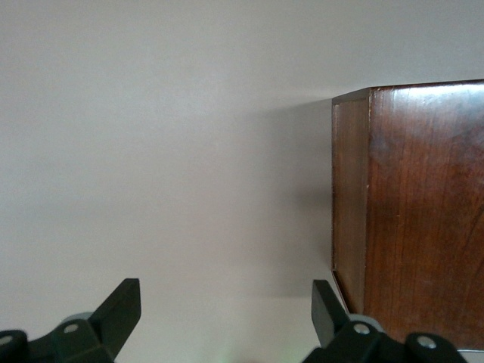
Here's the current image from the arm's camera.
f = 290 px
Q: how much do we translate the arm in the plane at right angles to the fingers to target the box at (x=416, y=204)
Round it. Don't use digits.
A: Right twenty-two centimetres, up two centimetres
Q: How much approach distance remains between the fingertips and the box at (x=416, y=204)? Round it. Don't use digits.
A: Nineteen centimetres
